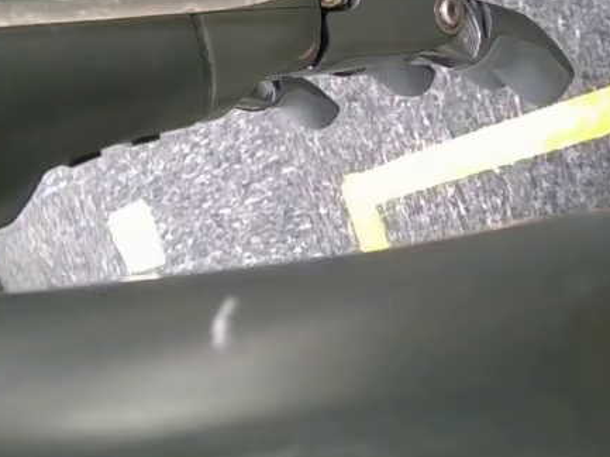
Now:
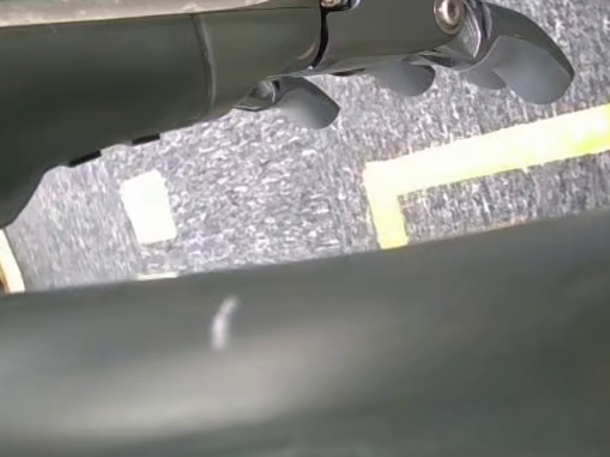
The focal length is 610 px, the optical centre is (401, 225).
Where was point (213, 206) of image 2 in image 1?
[199, 230]
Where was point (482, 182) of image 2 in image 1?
[456, 185]
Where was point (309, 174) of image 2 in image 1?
[290, 191]
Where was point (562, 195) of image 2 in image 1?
[533, 191]
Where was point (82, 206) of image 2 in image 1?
[72, 241]
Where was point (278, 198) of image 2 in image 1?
[262, 217]
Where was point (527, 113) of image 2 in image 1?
[494, 115]
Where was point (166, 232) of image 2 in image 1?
[156, 259]
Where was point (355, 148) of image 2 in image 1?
[333, 162]
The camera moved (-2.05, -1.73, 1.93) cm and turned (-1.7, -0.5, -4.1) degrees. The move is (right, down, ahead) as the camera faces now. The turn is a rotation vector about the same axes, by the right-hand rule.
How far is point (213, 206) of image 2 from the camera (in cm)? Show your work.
In image 1: (199, 230)
Lens distortion: small
With the camera's turn undone = (199, 230) rotated by (1.7, 0.5, 4.1) degrees = (206, 198)
Shift in y = 198 - 206 = -8 px, too small to triangulate
Estimated depth ~ 120.3 cm
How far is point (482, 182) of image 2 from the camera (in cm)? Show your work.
In image 1: (456, 185)
Lens distortion: small
With the camera's turn undone = (456, 185) rotated by (1.7, 0.5, 4.1) degrees = (465, 171)
Shift in x = 465 - 482 = -17 px
Pixels from centre = 465 - 401 = 64 px
Depth = (focal length * move right - pixels from centre * move ahead) / shift = (610 * (-2.05) - 64 * 1.93) / (-17) = (-1250.5 - 123.52) / (-17) = -1374.02 / (-17) = 80.8 cm
